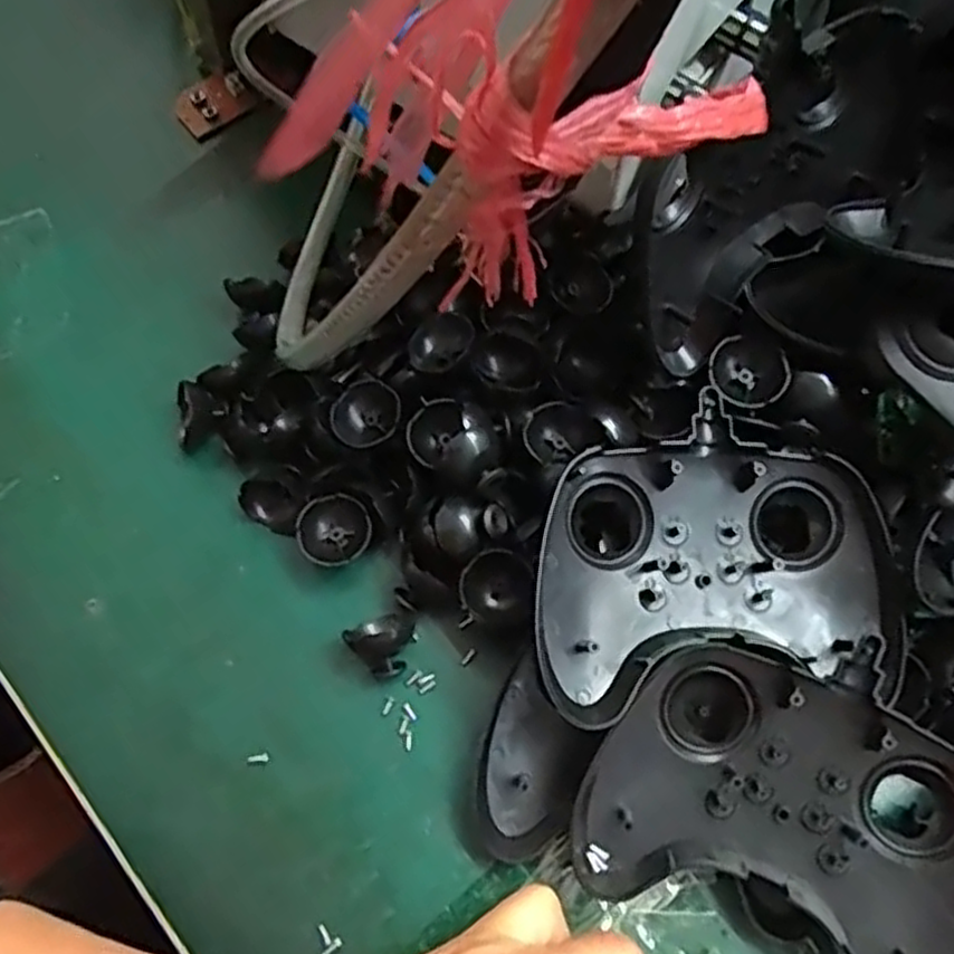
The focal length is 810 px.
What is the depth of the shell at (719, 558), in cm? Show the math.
Opposite edges: (536, 591), (900, 593)
Physical size ≈ 12.3 cm
Size in the image = √((900 - 536)² + (593 - 591)²) = 364 px
Depth = focal length · physical size / size in the image = 810 · 12.3 / 364 = 27.4 cm
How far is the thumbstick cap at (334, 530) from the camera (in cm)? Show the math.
Opposite edges: (295, 530), (373, 530)
Physical size ≈ 2.9 cm
Size in the image = 373 - 295 = 78 px
Depth = focal length · physical size / size in the image = 810 · 2.9 / 78 = 30.1 cm
